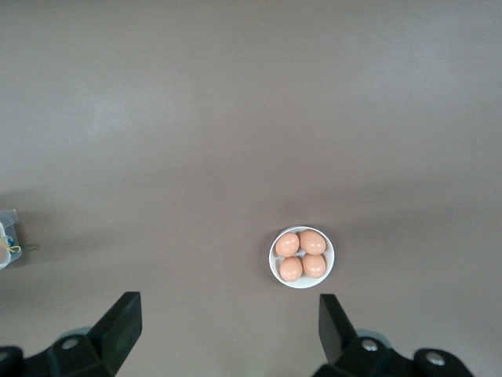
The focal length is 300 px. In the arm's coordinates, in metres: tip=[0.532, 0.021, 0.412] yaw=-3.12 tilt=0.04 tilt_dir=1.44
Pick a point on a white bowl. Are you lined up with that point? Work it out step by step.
White bowl: pixel (306, 282)
Going straight down, the gripper lands at: (246, 188)
Error right in the picture ~ 0.109 m
Error up in the picture ~ -0.172 m
Picture right, in the arm's axes = (cos(yaw), sin(yaw)) = (cos(-3.12), sin(-3.12)) = (-1.000, -0.022)
Picture up, in the arm's axes = (-sin(yaw), cos(yaw)) = (0.022, -1.000)
Move = error right * picture right + error up * picture up = 0.109 * (-1.000, -0.022) + (-0.172) * (0.022, -1.000) = (-0.113, 0.170) m
New position = tip + move = (0.532, 0.021) + (-0.113, 0.170) = (0.419, 0.191) m
Distance to move = sqrt((-0.113)**2 + 0.170**2) = 0.204 m
Lined up (within 0.02 m)? 0.204 >= 0.02, so no
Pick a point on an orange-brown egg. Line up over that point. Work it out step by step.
Orange-brown egg: pixel (290, 269)
Going straight down, the gripper lands at: (246, 188)
Error right in the picture ~ 0.078 m
Error up in the picture ~ -0.142 m
Picture right, in the arm's axes = (cos(yaw), sin(yaw)) = (cos(-3.12), sin(-3.12)) = (-1.000, -0.022)
Picture up, in the arm's axes = (-sin(yaw), cos(yaw)) = (0.022, -1.000)
Move = error right * picture right + error up * picture up = 0.078 * (-1.000, -0.022) + (-0.142) * (0.022, -1.000) = (-0.081, 0.140) m
New position = tip + move = (0.532, 0.021) + (-0.081, 0.140) = (0.451, 0.161) m
Distance to move = sqrt((-0.081)**2 + 0.140**2) = 0.162 m
Lined up before moving (within 0.02 m)? 0.162 >= 0.02, so no
